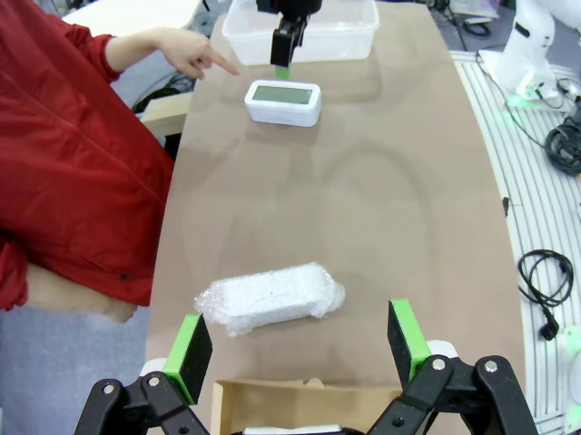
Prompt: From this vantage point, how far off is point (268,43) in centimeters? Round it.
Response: 61

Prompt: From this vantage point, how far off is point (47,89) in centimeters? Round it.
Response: 40

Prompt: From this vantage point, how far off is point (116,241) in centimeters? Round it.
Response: 54

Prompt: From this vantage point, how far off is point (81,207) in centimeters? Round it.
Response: 47

